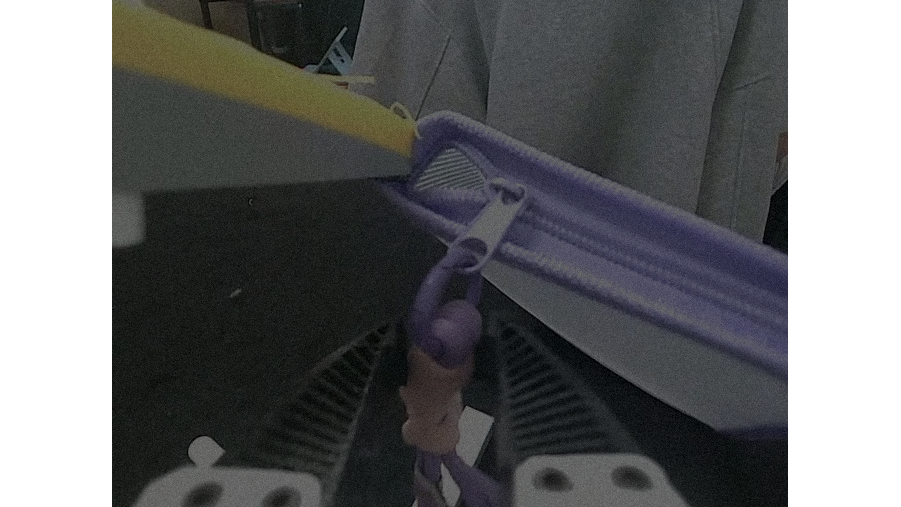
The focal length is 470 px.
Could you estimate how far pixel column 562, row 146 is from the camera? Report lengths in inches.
27.9 inches

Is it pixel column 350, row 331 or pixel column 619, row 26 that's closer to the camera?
pixel column 350, row 331

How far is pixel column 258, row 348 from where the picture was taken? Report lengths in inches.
11.7 inches

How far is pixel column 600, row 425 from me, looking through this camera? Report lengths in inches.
3.5 inches

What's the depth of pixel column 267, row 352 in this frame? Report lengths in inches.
11.6 inches

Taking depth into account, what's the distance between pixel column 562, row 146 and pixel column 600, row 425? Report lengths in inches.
26.1 inches

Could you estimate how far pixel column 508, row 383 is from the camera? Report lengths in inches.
4.0 inches

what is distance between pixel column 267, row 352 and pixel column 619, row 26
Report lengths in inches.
22.3 inches

